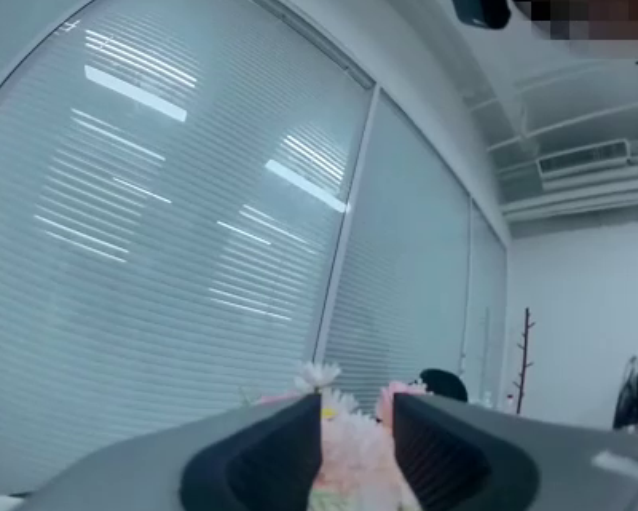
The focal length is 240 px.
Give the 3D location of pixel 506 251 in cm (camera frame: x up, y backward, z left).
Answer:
(8.6, -220.3, -206.0)

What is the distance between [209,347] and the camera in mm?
556

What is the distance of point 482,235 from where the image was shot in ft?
5.771

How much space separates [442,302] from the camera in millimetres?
1222

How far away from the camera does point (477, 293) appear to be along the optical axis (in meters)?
1.569

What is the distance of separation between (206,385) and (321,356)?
0.350 meters

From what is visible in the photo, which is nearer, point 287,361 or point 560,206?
point 287,361

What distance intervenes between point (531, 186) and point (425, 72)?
1.771 meters

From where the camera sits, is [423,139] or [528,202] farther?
[528,202]

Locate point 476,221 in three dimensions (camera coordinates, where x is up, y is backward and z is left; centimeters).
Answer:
(30.2, -170.1, -125.6)

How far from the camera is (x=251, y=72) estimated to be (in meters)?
0.719

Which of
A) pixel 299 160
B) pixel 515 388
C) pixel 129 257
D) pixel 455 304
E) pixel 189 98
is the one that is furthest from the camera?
pixel 515 388

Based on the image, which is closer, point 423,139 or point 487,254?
point 423,139

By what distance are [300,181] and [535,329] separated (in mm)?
2647

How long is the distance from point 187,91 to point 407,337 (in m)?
1.221

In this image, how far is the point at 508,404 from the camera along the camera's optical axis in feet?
3.366

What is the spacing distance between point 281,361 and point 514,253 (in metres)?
2.845

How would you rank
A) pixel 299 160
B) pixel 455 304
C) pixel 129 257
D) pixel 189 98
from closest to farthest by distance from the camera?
pixel 129 257
pixel 189 98
pixel 299 160
pixel 455 304

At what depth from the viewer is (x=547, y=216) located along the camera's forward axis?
188.4cm

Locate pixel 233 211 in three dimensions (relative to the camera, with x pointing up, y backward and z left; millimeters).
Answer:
(121, -644, 232)

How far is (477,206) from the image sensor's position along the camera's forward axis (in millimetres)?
1758

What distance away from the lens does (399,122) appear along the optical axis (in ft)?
3.934

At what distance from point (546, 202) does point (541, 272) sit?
2.487ft
